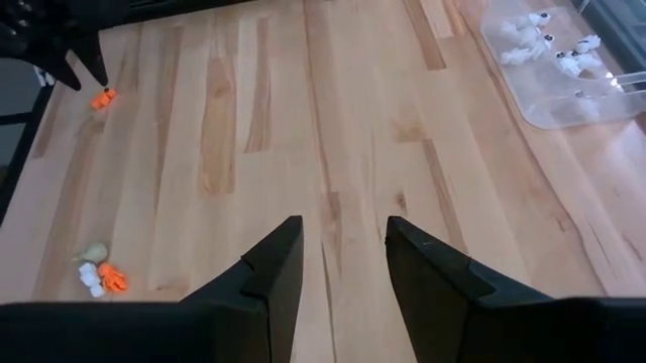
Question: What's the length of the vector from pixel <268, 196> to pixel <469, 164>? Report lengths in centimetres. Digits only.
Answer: 21.0

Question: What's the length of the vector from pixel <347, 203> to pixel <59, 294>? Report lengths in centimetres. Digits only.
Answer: 30.2

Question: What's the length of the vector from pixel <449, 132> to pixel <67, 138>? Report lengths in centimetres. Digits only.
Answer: 47.2

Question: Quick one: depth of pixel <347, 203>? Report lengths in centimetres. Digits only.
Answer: 33.2

